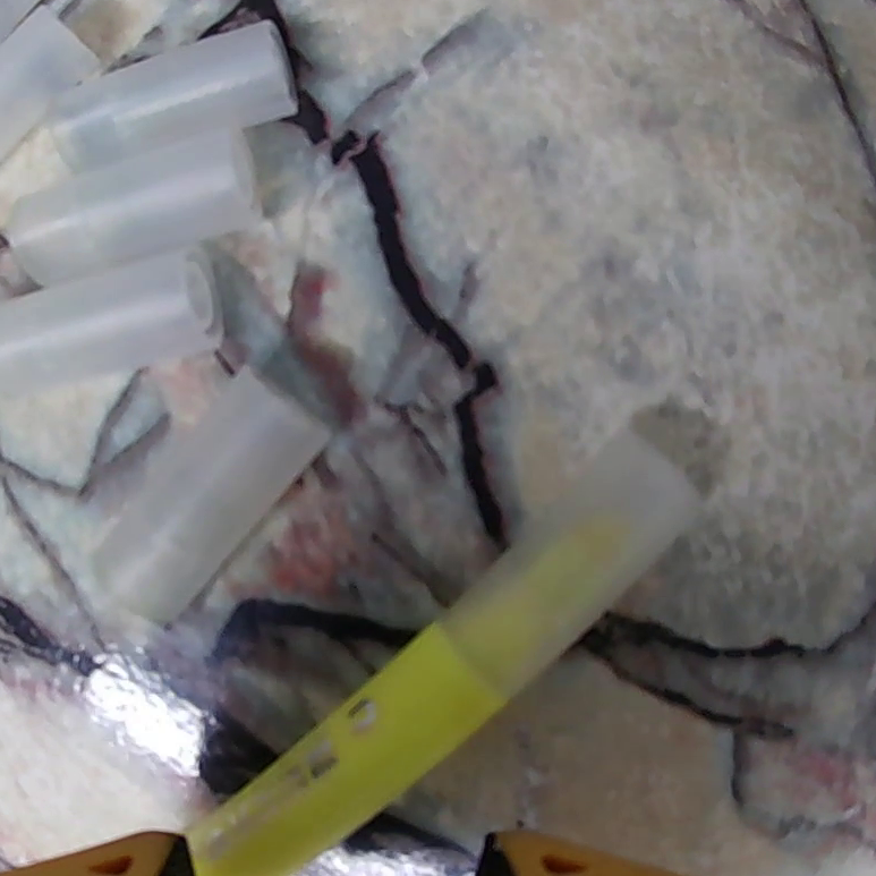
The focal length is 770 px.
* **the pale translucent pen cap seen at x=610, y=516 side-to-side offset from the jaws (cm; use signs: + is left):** -3.2
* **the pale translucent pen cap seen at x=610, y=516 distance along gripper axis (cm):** 2.1
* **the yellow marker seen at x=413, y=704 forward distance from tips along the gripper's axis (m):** 0.009
